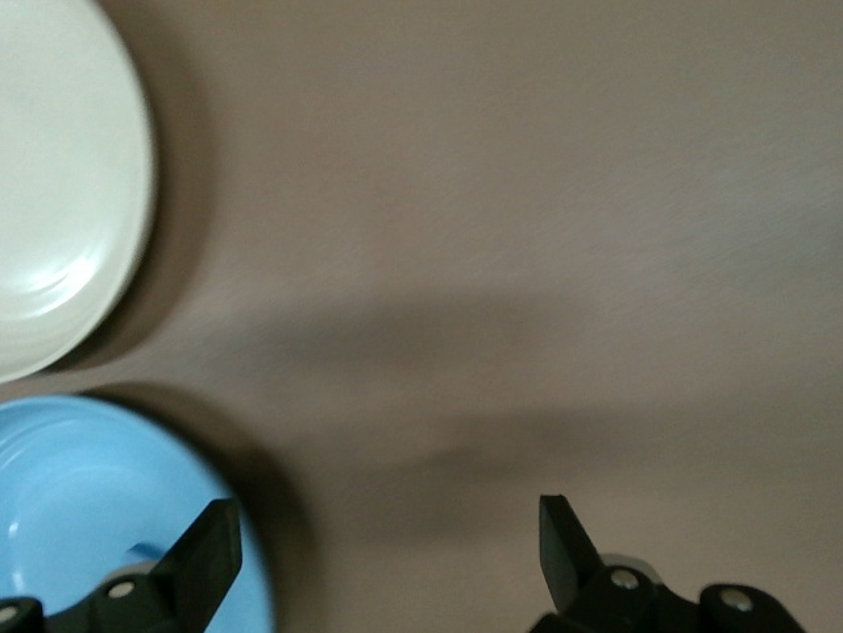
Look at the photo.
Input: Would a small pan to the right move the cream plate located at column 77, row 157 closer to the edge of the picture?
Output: Yes.
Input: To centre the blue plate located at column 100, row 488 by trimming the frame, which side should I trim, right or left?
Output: Right.
